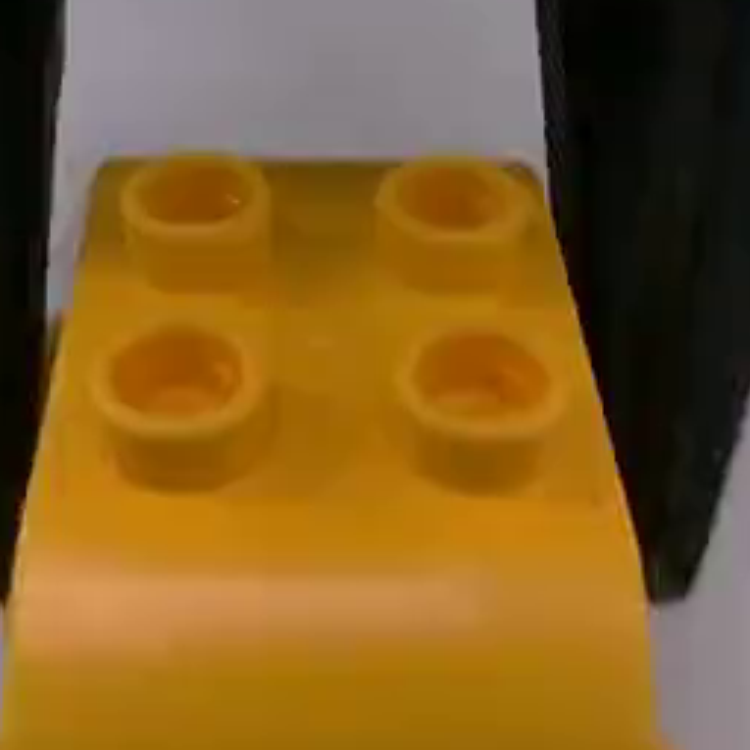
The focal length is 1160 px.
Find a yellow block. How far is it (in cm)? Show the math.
Position in the image: (330, 727)
Edge pixels: (17, 578), (641, 585)
Apparent size = sqrt((641 - 17)**2 + (585 - 578)**2) = 624 px
Physical size ~ 3.5 cm
Depth = focal length * physical size / apparent size = 1160 * 3.5 / 624 = 6.5 cm
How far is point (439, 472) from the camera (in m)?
0.068
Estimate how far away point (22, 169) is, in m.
0.099
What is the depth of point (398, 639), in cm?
6.2
